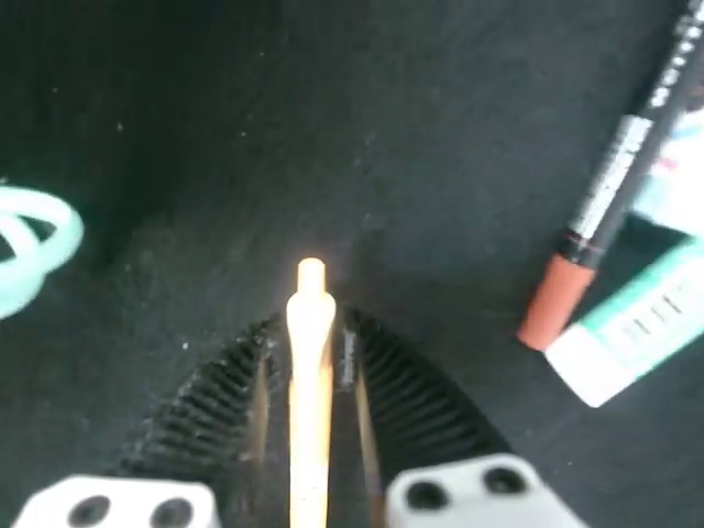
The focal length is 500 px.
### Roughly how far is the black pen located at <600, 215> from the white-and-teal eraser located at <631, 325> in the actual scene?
35 millimetres

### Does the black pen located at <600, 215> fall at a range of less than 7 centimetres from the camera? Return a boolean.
false

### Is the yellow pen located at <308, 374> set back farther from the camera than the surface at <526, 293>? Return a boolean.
false

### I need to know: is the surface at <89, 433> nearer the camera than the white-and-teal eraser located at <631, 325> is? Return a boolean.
false

